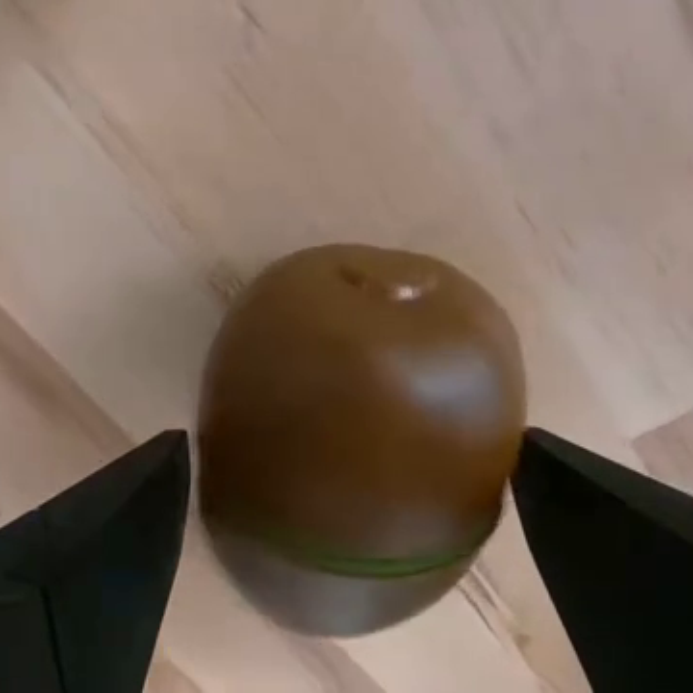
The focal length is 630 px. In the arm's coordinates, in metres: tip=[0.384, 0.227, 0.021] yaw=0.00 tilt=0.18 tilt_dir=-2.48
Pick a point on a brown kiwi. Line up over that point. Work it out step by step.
Brown kiwi: pixel (359, 385)
Where the gripper would land: (359, 453)
Offset right in the picture ≈ 0.000 m
Offset up in the picture ≈ 0.021 m
Picture right, in the arm's axes = (cos(yaw), sin(yaw)) = (cos(0.00), sin(0.00)) = (1.000, 0.000)
Picture up, in the arm's axes = (-sin(yaw), cos(yaw)) = (0.000, 1.000)
Move = offset right × picture right + offset up × picture up = 0.000 × (1.000, 0.000) + 0.021 × (0.000, 1.000) = (0.000, 0.021) m
New position = tip + move = (0.384, 0.227) + (0.000, 0.021) = (0.384, 0.248) m
Distance to move = √(0.000² + 0.021²) = 0.021 m
Lined up before the move (within 0.02 m)? 0.021 ≥ 0.02, so no
